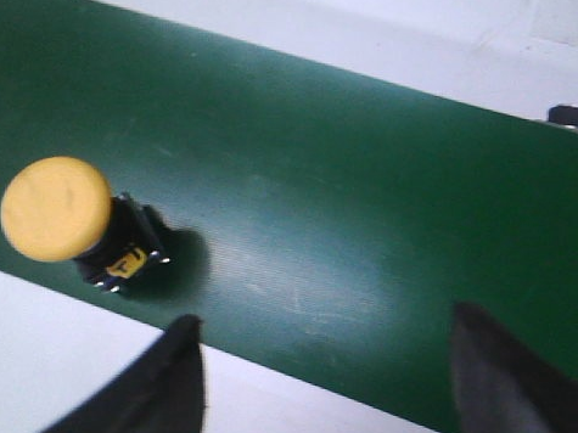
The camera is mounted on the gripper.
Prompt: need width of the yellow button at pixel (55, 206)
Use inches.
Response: 1.5 inches

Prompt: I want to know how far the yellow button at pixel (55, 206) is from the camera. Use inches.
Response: 8.1 inches

